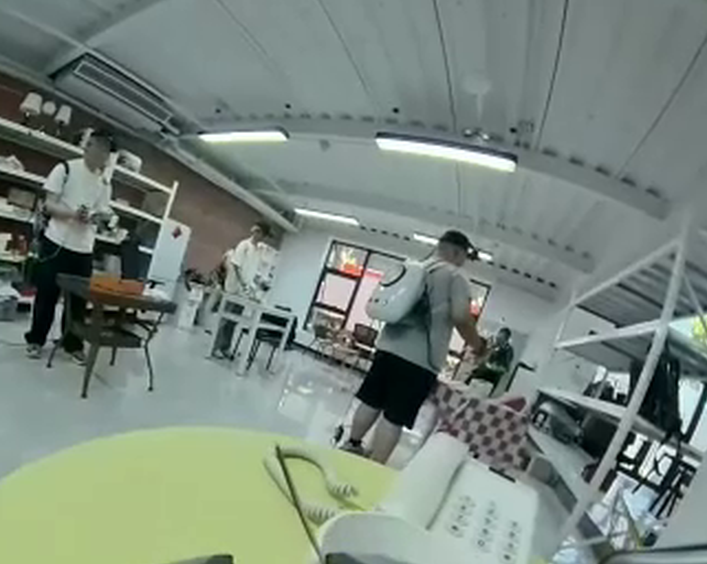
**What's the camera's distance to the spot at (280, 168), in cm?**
Maybe 470.0 centimeters.

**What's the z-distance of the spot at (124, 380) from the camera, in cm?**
It's roughly 181.6 centimeters from the lens.

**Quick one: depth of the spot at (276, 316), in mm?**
Estimated at 3668 millimeters.

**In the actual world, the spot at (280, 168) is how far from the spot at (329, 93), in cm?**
I get 193.5 centimeters.

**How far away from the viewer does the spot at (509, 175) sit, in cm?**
The depth is 318.5 centimeters.

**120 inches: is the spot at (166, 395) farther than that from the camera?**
no

